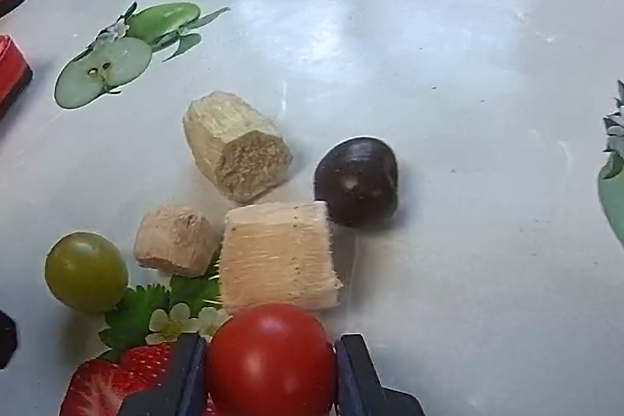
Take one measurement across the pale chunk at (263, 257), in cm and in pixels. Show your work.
Physical size ≈ 3.0 cm
Edge pixels: (219, 259), (332, 256)
Size in the image = sqrt((332 - 219)^2 + (259 - 256)^2) = 113 px
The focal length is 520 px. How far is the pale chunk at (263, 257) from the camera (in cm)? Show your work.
Depth = focal length * physical size / size in the image = 520 * 3.0 / 113 = 13.8 cm
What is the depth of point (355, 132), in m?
0.189
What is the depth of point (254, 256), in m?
0.138
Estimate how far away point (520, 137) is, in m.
0.170
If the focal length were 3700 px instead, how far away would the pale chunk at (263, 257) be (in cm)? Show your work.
Depth = focal length * physical size / size in the image = 3700 * 3.0 / 113 = 98.2 cm
